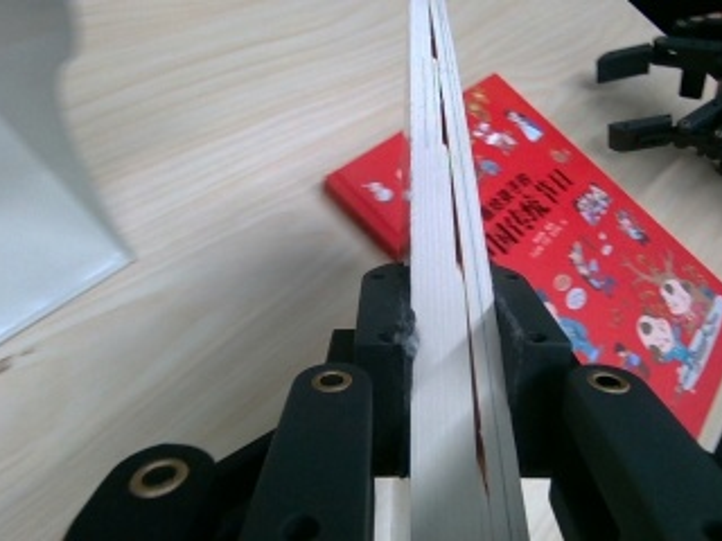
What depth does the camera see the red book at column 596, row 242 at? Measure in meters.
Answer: 0.300 m.
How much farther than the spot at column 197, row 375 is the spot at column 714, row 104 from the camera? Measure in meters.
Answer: 0.097 m.
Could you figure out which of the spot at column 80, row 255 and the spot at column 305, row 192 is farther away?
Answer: The spot at column 305, row 192.
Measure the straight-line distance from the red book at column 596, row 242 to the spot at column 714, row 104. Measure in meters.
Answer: 0.130 m.
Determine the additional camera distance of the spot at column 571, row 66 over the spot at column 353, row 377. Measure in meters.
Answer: 0.335 m.
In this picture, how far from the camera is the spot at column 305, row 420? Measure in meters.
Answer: 0.064 m.
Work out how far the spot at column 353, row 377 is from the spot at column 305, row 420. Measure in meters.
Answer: 0.011 m.
